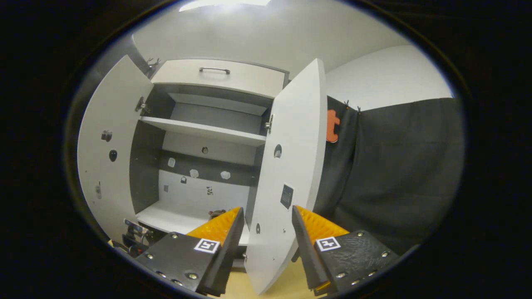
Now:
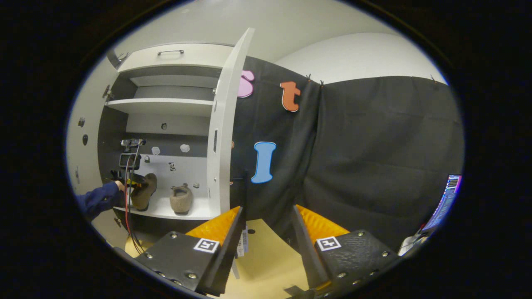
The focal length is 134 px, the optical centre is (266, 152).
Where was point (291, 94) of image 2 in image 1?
[332, 123]
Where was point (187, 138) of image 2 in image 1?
[228, 165]
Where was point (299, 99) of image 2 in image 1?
[338, 128]
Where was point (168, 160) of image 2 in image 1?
[207, 185]
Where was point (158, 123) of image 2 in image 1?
[198, 147]
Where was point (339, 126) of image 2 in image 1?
[375, 157]
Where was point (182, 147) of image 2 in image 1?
[222, 173]
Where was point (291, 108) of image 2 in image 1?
[331, 139]
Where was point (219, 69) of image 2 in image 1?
[270, 99]
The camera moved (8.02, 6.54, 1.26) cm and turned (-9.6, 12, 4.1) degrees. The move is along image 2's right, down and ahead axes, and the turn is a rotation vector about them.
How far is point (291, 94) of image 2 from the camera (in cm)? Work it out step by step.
Same point in image 1: (332, 123)
Lens distortion: too large to triangulate
Depth ≈ 87.9 cm
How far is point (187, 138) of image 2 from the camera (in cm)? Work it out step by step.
Same point in image 1: (228, 165)
Lens distortion: too large to triangulate
Depth ≈ 58.5 cm
